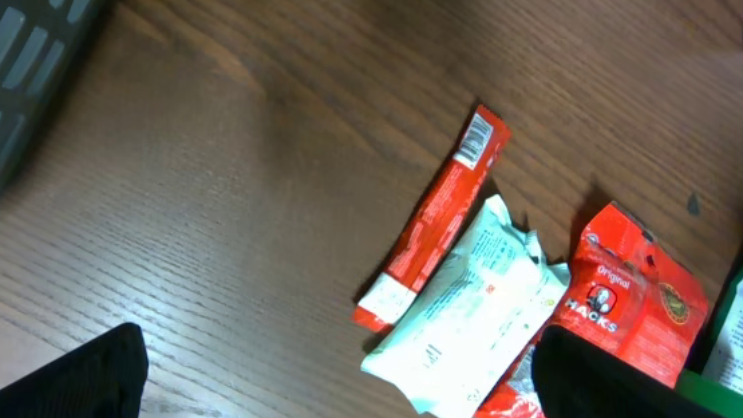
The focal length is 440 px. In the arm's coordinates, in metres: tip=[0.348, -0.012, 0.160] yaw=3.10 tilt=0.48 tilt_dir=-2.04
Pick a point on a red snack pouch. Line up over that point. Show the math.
Red snack pouch: pixel (433, 228)
Going straight down, the gripper lands at: (273, 245)
Offset right in the picture ≈ 0.097 m
Offset up in the picture ≈ 0.011 m
Picture right, in the arm's axes = (cos(yaw), sin(yaw)) = (cos(3.10), sin(3.10)) = (-0.999, 0.042)
Picture up, in the arm's axes = (-sin(yaw), cos(yaw)) = (-0.042, -0.999)
Move = offset right · picture right + offset up · picture up = 0.097 · (-0.999, 0.042) + 0.011 · (-0.042, -0.999) = (-0.097, -0.007) m
New position = tip + move = (0.348, -0.012) + (-0.097, -0.007) = (0.251, -0.019) m
Distance to move = √((-0.097)² + (-0.007)²) = 0.097 m
Lined up before the move (within 0.02 m)? 0.097 ≥ 0.02, so no
